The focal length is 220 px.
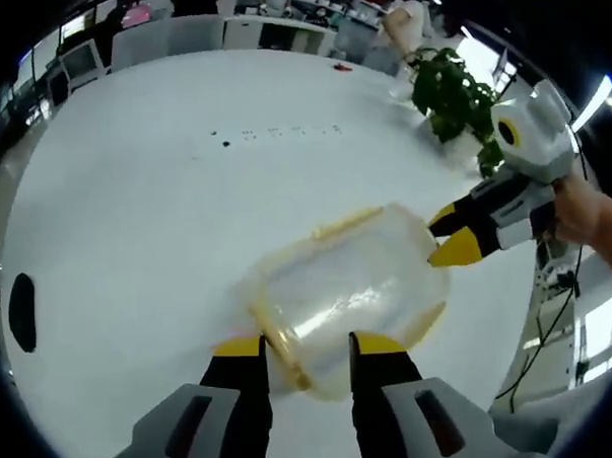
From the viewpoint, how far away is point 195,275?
0.590 ft

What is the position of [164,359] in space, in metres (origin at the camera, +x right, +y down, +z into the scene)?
(-0.123, 0.111, 0.130)

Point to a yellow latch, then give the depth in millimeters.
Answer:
(282,348), 116 millimeters

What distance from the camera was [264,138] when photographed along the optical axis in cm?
30.0

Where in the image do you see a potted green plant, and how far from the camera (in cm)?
(453, 92), 34.8 cm

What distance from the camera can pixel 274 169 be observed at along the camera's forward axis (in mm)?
272

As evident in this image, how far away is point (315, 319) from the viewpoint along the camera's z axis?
0.621 ft

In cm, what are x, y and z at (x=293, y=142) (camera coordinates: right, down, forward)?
(-1.9, -13.4, 31.4)

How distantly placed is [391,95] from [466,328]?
77.4cm

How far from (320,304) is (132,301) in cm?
18.6

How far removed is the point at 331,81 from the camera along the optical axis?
1.740 feet

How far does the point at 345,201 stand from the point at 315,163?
0.239ft

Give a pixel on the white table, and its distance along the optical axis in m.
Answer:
(153,194), 0.205 m

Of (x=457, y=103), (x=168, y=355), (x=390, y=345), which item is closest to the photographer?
(x=390, y=345)

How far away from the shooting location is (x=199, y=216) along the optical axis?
21.0 centimetres

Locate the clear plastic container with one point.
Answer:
(351, 290)

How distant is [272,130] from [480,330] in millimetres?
478

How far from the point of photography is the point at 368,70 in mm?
821

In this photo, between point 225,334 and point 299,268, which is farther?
point 299,268

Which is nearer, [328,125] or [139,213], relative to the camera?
[139,213]

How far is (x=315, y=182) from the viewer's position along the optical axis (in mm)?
280
